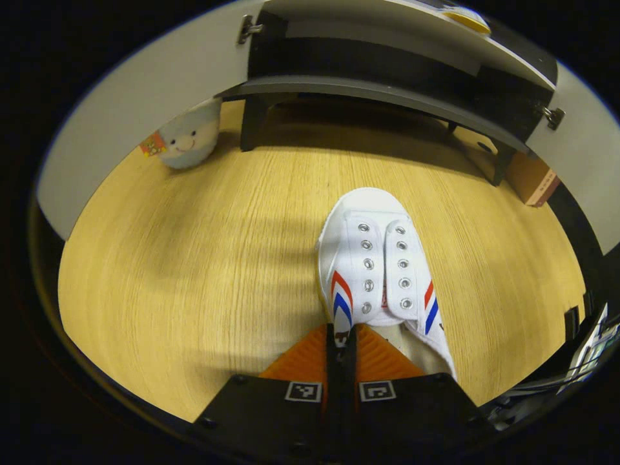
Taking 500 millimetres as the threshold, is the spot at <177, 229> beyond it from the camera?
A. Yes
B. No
B.
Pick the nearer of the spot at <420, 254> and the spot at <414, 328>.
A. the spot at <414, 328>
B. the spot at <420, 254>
A.
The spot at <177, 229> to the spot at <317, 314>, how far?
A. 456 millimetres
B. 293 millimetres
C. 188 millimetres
C.
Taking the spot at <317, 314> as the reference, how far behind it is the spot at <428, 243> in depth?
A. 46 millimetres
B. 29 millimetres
A.
